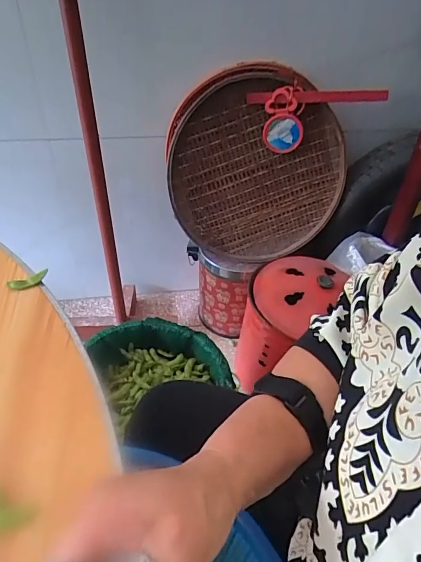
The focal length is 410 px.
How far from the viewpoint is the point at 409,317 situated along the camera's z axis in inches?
9.07

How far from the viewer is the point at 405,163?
121.1 cm

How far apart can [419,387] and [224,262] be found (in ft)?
3.415

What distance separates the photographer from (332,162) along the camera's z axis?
1.260m

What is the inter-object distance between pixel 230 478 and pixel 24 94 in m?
1.059

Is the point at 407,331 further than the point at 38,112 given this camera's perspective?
No

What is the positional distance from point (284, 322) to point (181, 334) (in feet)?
0.923

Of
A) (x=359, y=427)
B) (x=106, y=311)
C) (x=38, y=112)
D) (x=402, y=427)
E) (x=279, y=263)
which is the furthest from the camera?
(x=106, y=311)

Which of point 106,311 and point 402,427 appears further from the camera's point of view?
point 106,311

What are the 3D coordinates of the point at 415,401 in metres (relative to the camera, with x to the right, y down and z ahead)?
(0.098, 0.057, 0.197)

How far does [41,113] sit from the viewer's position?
3.369 feet

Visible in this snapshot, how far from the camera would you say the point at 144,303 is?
1522 mm

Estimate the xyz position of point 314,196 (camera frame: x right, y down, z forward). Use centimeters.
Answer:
(31.8, -25.7, 125.8)

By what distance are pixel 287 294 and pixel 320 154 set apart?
0.476 m

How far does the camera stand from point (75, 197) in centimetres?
133.0

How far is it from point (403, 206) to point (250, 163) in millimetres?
485

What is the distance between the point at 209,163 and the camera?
3.839 feet

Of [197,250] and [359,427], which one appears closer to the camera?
[359,427]

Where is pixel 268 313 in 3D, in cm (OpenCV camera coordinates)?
(14.5, 8.1, 103.7)

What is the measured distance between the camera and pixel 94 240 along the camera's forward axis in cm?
153.6

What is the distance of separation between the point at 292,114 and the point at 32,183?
2.704 feet

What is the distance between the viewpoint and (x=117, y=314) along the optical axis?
1299 millimetres

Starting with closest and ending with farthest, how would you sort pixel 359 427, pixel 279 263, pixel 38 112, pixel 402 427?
pixel 402 427
pixel 359 427
pixel 38 112
pixel 279 263
